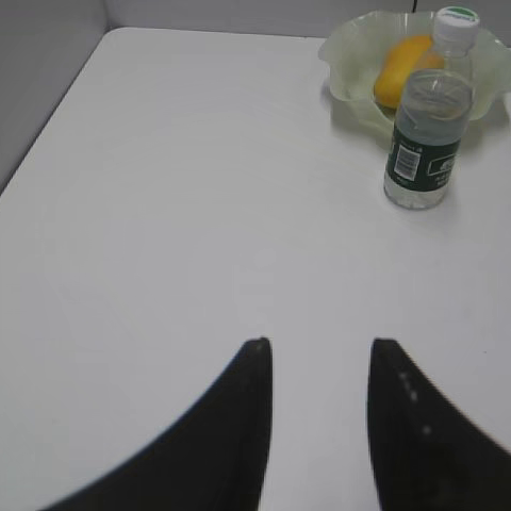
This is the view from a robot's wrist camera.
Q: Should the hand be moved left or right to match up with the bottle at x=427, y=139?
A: Right
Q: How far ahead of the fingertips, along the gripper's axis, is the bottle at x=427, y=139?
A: 32.7 cm
